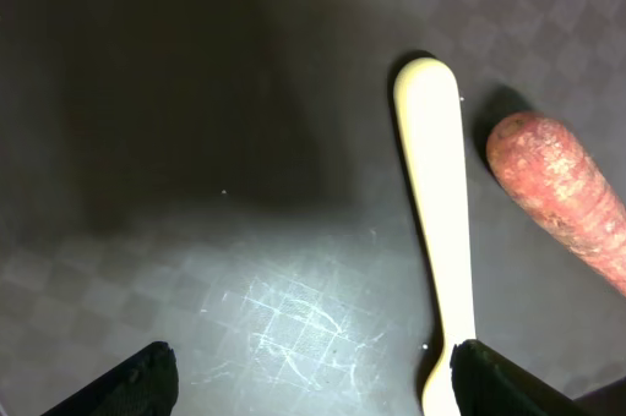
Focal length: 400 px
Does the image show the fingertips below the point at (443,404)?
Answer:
no
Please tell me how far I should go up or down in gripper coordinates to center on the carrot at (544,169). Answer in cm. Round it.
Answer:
up: 3
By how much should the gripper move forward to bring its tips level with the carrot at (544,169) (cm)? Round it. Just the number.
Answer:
5
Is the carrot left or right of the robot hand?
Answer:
right
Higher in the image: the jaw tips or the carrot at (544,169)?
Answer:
the carrot at (544,169)
